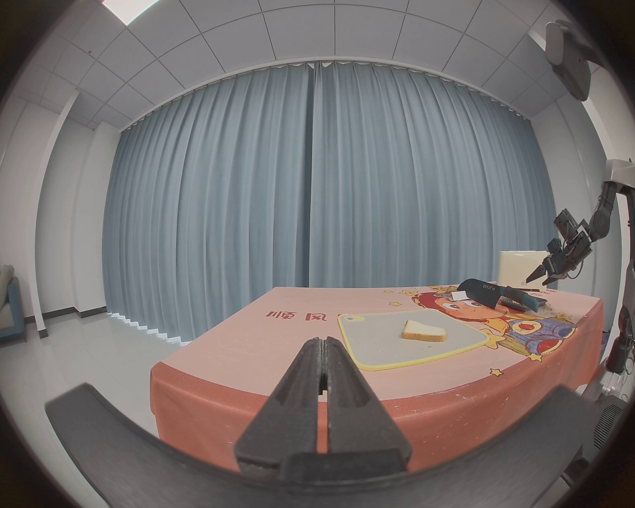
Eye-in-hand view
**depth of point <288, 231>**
46.8 in.

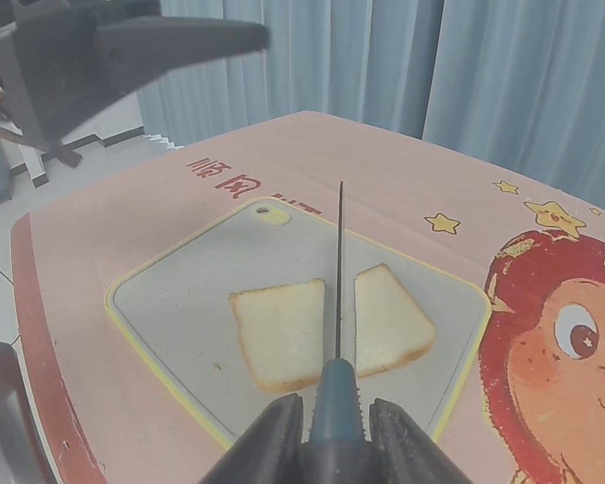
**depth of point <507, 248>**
10.3 in.

